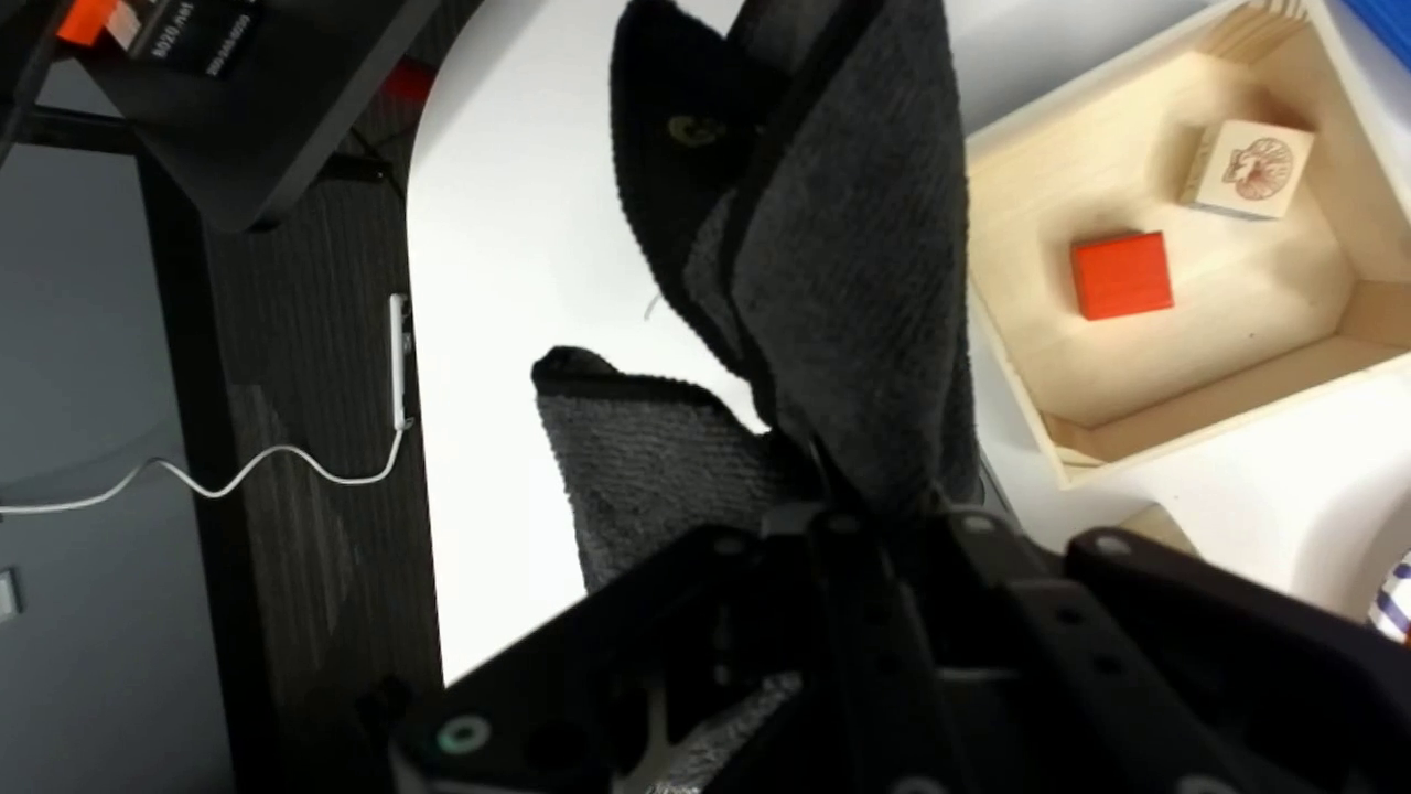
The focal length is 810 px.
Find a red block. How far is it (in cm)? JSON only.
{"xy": [1123, 275], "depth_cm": 30.5}
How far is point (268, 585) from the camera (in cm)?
159.8
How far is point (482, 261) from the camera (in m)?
0.427
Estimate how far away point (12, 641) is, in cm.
128.7
